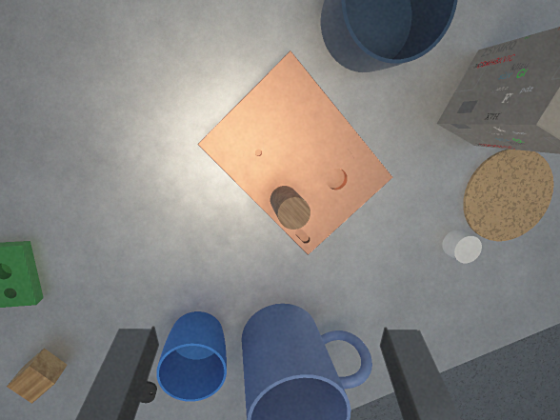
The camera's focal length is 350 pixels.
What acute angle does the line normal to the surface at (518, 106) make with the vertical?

90°.

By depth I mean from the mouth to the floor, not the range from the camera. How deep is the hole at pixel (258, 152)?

0.6 cm.

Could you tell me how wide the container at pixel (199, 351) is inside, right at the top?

5.8 cm.

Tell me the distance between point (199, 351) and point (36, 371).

15.3 cm.

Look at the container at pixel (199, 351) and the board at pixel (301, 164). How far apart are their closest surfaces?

11.7 cm.

